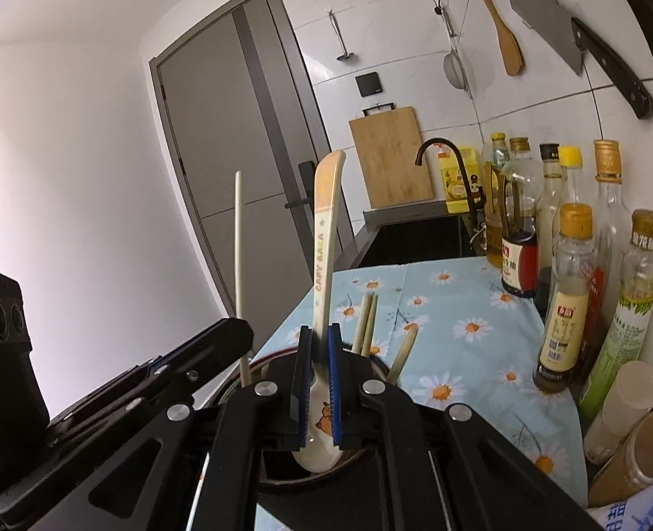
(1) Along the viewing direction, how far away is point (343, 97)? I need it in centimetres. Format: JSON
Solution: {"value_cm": 95.9}
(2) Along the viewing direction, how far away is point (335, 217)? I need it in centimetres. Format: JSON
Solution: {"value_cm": 11.8}
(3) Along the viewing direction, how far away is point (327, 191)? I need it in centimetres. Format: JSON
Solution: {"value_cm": 12.0}
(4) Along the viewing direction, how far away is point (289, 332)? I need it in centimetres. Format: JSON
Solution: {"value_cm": 50.7}
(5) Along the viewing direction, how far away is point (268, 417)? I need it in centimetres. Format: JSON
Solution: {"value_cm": 7.1}
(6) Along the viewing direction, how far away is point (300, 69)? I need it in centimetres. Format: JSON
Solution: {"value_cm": 96.1}
